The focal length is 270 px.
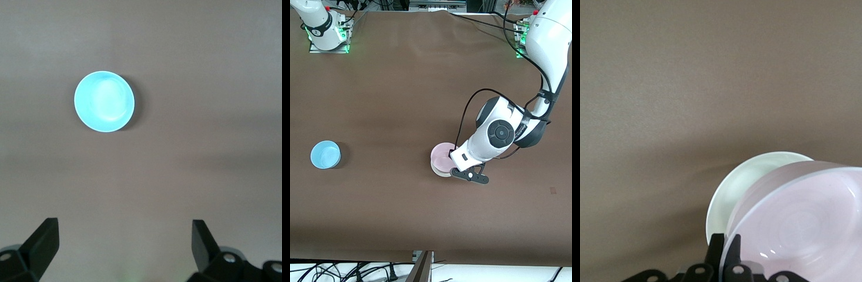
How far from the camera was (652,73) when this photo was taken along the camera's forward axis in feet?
0.790

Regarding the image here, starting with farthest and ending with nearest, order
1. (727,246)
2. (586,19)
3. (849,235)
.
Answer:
(586,19) → (849,235) → (727,246)

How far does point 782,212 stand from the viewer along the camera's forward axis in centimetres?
19.3

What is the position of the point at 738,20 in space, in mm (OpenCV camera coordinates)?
(17, -110, 247)

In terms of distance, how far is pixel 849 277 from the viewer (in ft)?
0.586

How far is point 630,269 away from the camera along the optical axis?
24.9cm

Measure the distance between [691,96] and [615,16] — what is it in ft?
0.294

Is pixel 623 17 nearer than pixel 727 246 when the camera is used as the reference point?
No

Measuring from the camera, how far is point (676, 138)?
24.7 cm

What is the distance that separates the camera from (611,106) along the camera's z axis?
0.782 feet

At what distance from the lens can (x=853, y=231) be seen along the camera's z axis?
190mm

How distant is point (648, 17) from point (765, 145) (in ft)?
0.502

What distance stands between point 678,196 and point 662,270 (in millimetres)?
72

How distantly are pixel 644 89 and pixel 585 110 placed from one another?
0.170ft

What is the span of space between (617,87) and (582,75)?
29 millimetres

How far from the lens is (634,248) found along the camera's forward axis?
248 mm

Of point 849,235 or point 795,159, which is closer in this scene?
point 849,235

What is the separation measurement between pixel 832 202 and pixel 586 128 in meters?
0.210

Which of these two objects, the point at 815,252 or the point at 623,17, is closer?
the point at 815,252

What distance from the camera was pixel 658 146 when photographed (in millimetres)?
245

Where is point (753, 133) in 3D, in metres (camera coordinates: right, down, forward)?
(0.031, -0.007, 0.255)

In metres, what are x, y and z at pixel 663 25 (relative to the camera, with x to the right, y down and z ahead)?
(-0.049, -0.100, 0.239)

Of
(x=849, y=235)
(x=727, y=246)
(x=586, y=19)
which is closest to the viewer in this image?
(x=727, y=246)
